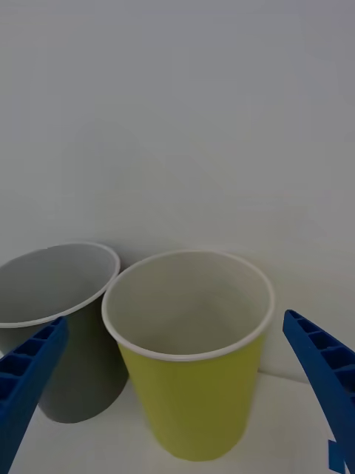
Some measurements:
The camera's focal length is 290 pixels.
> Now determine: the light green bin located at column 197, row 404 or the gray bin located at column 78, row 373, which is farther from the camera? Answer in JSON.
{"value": "gray bin"}
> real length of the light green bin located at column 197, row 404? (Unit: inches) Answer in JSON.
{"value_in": 10.8}
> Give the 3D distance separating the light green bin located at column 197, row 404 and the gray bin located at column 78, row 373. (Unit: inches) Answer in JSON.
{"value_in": 7.1}
